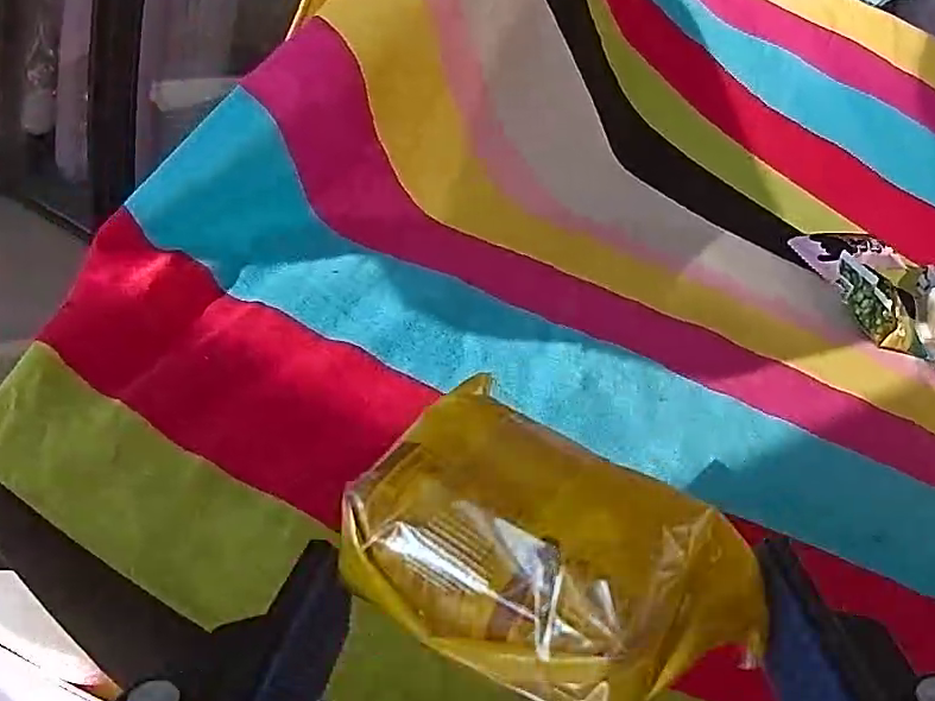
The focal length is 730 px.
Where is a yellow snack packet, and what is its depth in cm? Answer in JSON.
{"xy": [556, 572], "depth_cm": 8.8}
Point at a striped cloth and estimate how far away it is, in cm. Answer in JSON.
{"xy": [537, 143], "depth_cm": 36.4}
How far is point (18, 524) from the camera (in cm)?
14.3
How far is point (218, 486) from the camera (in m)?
0.170
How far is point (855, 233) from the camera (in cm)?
45.9
